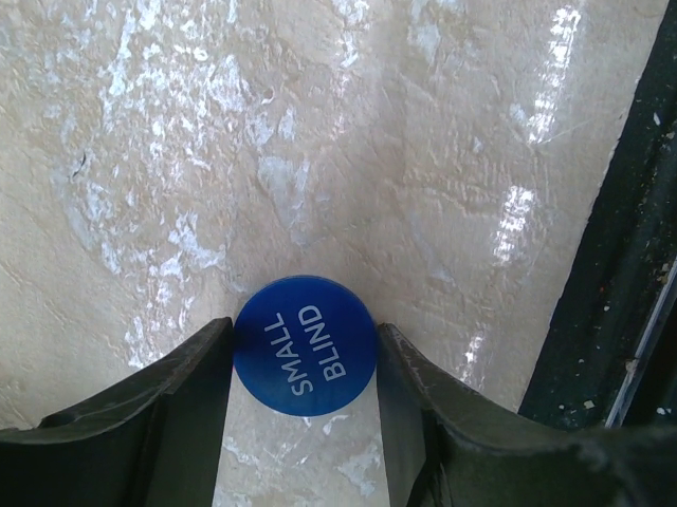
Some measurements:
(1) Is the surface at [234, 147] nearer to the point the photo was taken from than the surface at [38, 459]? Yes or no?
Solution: no
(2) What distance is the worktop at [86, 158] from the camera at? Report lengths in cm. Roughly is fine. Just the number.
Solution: 15
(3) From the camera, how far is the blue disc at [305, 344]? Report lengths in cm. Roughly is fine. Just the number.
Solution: 14
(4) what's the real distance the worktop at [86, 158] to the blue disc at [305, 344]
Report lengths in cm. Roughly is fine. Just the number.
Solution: 9
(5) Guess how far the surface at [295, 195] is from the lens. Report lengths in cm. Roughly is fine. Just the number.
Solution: 15
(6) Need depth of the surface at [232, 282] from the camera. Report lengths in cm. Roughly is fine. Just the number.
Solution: 15
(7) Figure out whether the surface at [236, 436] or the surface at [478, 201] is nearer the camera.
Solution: surface at [478, 201]
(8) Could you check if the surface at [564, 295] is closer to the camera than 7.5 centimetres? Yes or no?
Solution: no
